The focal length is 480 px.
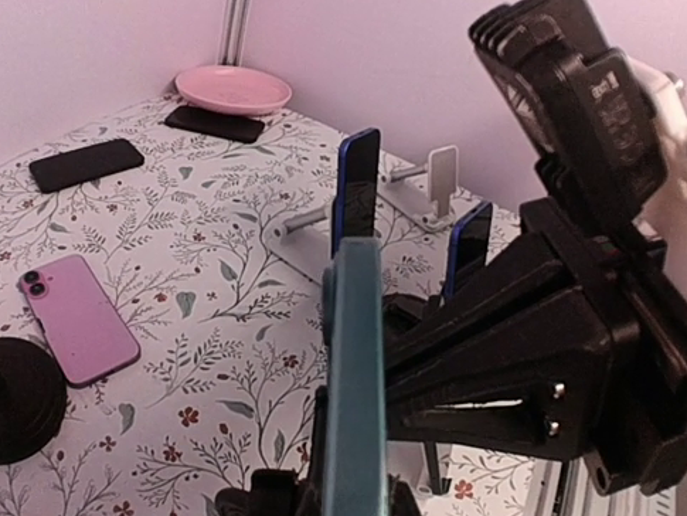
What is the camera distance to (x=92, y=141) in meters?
0.602

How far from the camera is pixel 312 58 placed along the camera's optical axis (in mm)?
793

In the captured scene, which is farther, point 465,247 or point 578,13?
point 465,247

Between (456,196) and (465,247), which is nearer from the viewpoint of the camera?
(465,247)

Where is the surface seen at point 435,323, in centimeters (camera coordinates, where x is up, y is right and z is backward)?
(-2.0, 2.8, -14.7)

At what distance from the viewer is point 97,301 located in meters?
0.401

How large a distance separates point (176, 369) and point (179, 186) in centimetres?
26.8

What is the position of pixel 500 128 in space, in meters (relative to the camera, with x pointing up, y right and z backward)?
(0.201, 0.243, -0.704)

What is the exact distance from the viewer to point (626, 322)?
112 mm

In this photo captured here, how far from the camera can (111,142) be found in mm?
597

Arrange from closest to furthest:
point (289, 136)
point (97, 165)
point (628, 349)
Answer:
1. point (628, 349)
2. point (97, 165)
3. point (289, 136)

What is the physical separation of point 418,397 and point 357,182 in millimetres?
327

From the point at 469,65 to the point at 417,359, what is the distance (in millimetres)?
644

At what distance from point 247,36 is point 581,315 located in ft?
2.837

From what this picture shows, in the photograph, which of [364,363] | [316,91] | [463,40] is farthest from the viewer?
[316,91]

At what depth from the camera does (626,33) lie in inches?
21.21

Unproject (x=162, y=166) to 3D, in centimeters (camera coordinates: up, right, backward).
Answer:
(11.9, -23.7, -59.3)

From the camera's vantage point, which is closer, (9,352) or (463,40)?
(9,352)

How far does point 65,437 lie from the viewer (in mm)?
307

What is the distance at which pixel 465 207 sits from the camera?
69.2cm

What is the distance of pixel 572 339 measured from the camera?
0.114m

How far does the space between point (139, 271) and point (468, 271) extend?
31.1cm

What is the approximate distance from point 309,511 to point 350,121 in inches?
31.30
